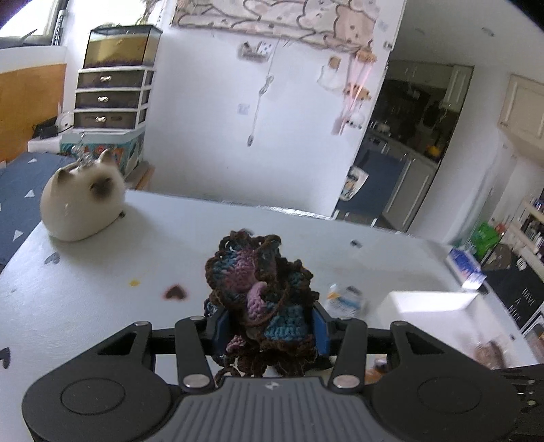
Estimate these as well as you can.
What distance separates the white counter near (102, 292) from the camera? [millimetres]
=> I'd estimate 282 mm.
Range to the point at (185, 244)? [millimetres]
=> Estimated at 408 mm.
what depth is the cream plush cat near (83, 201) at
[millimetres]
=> Its depth is about 312 mm.
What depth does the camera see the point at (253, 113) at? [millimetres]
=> That's 1125 mm.
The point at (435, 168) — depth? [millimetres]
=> Somewhere near 1855 mm.
